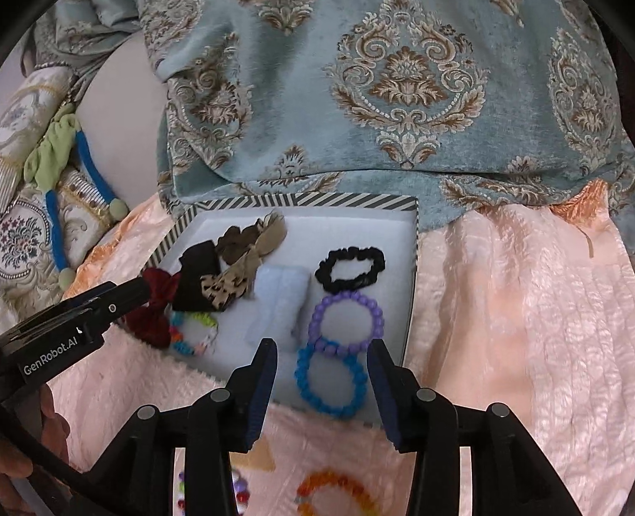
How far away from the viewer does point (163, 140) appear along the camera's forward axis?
39.5 centimetres

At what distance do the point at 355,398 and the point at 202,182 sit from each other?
431 mm

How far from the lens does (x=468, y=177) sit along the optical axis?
28.9cm

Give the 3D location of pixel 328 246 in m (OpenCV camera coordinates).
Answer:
(0.012, -0.013, 0.284)

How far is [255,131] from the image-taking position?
36.4 centimetres

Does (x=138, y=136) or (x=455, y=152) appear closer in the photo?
(x=455, y=152)

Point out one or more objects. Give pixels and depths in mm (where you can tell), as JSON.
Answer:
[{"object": "teal patterned blanket", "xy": [399, 90], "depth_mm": 273}, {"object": "red bow", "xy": [158, 306], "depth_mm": 256}, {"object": "multicolour bracelet", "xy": [191, 331]}, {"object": "orange bracelet", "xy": [337, 498]}, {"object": "striped-rim tray", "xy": [307, 200], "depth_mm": 310}]

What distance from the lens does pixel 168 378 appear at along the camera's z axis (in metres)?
0.21

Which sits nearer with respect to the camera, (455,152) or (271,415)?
(271,415)

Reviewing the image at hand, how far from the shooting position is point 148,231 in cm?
43.8

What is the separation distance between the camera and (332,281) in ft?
0.80

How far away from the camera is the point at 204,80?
321 millimetres

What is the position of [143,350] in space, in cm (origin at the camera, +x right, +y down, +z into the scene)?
(-20.9, 10.5, 24.0)

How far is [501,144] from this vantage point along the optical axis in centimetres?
24.7

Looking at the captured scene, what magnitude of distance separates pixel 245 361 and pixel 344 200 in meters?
0.20

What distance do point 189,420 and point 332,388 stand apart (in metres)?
0.14

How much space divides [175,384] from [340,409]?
165mm

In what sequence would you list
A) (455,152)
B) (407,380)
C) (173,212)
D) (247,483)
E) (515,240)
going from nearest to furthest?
(407,380) → (247,483) → (515,240) → (455,152) → (173,212)
